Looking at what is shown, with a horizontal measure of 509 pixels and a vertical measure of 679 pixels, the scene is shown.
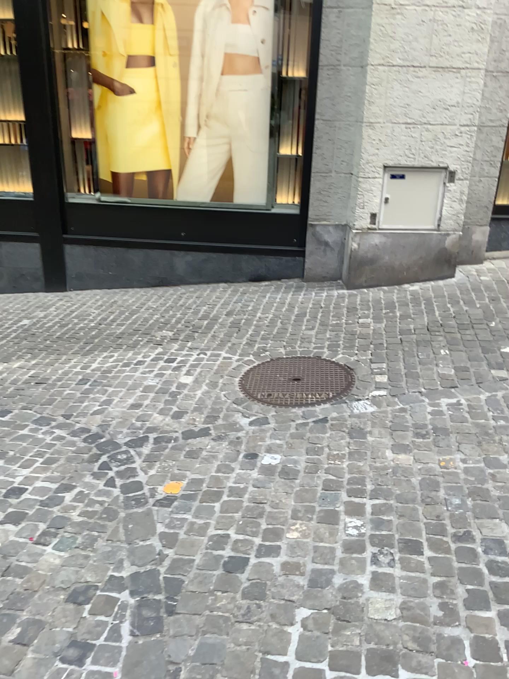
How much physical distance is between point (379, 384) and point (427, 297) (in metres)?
1.52

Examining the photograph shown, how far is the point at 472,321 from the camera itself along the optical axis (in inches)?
160

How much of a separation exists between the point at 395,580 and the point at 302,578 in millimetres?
311

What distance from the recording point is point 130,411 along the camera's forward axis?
327cm

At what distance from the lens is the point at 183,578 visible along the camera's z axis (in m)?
1.99

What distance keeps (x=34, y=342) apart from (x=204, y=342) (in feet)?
4.57

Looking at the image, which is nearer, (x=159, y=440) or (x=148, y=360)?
(x=159, y=440)

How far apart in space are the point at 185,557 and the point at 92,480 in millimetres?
736

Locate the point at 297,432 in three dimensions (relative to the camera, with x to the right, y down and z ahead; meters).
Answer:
(0.23, 0.52, 2.91)

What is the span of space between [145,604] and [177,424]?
127 centimetres

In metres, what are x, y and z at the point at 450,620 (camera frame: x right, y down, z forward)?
(0.60, 0.88, 1.72)

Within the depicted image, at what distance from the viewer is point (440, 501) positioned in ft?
7.46

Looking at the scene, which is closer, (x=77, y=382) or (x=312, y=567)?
(x=312, y=567)

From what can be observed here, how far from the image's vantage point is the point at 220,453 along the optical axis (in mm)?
2768

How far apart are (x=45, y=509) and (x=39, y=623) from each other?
646 millimetres

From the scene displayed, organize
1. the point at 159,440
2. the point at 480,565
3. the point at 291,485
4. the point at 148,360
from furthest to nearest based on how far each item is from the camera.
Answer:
the point at 148,360, the point at 159,440, the point at 291,485, the point at 480,565

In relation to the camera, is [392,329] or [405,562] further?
[392,329]

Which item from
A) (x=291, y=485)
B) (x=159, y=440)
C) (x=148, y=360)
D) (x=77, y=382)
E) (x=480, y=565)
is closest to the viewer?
(x=480, y=565)

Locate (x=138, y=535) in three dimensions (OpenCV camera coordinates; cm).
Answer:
(-46, 80, 221)

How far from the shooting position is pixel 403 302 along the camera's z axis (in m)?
4.55

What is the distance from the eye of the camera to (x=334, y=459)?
264 cm

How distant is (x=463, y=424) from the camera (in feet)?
9.30

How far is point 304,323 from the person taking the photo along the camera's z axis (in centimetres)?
439
